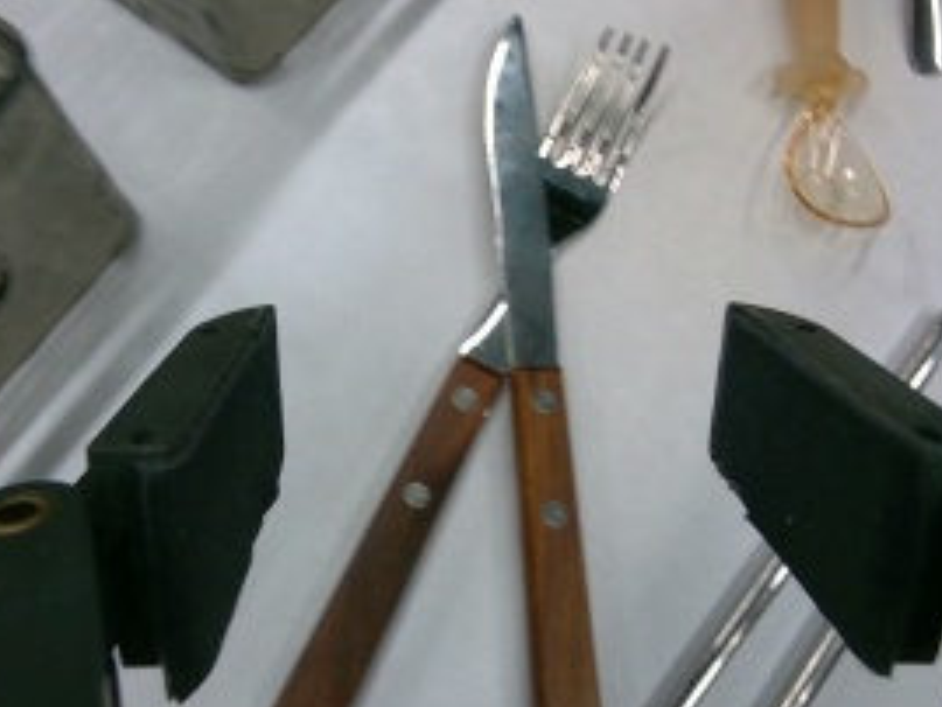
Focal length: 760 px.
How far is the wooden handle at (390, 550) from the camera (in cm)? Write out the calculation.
True size: about 1.3 cm
Opposite edges: (366, 538), (416, 563)
Size in pixels = sqrt((416 - 366)^2 + (563 - 538)^2) = 56 px
Depth = focal length * true size / size in pixels = 760 * 1.3 / 56 = 17.6 cm
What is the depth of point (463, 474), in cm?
19.5
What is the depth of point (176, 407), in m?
0.075
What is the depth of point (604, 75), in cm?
23.3
